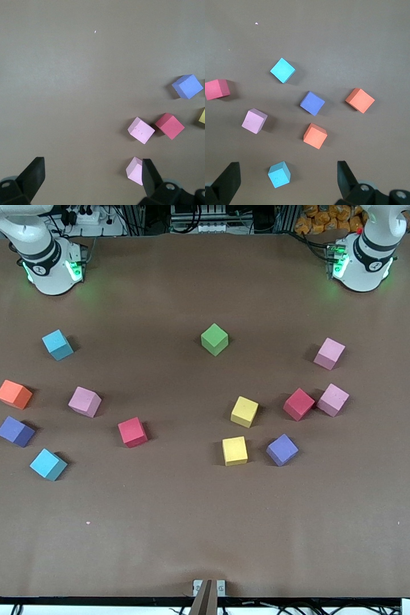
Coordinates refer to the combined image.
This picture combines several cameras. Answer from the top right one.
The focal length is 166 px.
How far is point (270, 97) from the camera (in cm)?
61.5
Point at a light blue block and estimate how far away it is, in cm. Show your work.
Location: (279, 174)
Edge pixels: (274, 165), (284, 184)
Size in pixels = sqrt((284 - 274)^2 + (184 - 165)^2) = 21 px
Actual size: about 8.0 cm
Distance = focal length * actual size / size in pixels = 166 * 8.0 / 21 = 63.2 cm
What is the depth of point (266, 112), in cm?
62.3
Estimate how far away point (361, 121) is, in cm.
61.0
